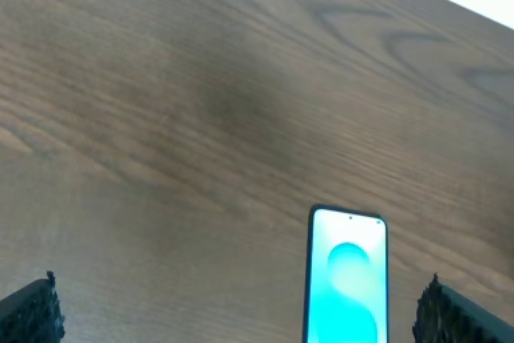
left/right distance from the fingertips to the phone
Give it in inches. Use a full sentence.

The left-right offset of the phone with respect to the end effector is 3.4 in to the right.

How much more forward travel do the fingers need to be level with the phone? Give it in inches. Use a full sentence.

Along where the gripper points, the separation between its tips and the phone is 7.9 in.

